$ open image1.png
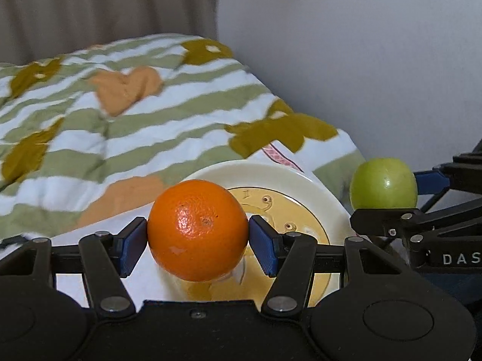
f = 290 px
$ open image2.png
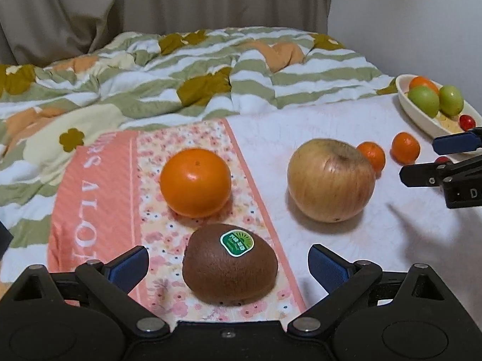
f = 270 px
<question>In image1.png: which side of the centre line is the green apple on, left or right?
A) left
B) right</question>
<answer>B</answer>
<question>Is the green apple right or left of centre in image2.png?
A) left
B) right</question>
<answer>B</answer>
